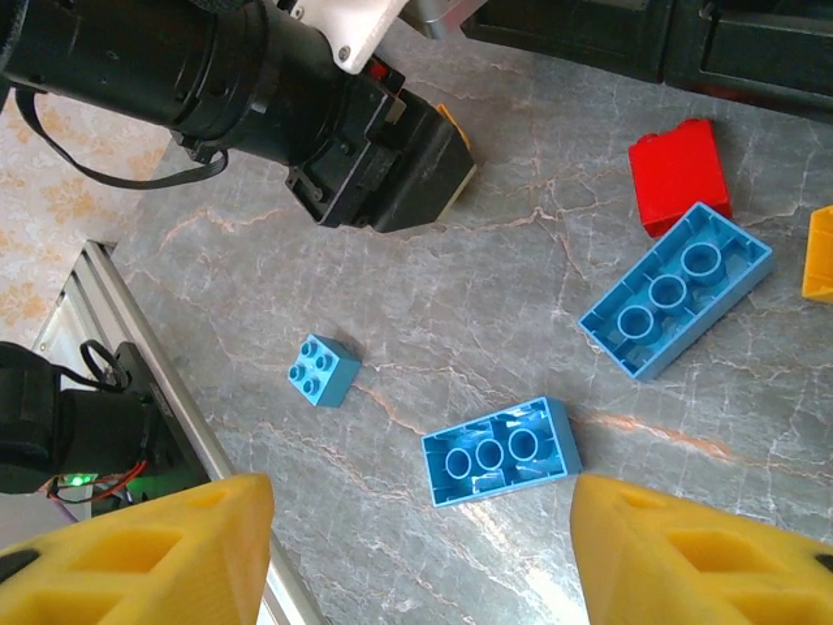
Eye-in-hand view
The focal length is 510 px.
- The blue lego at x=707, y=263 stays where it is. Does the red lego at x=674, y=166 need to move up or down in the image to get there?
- down
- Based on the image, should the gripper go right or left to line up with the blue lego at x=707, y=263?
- right
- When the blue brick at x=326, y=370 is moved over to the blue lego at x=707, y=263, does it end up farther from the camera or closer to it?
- closer
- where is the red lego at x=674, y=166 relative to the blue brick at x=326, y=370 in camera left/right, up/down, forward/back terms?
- 6.2 inches right, 3.7 inches up, 3.4 inches back
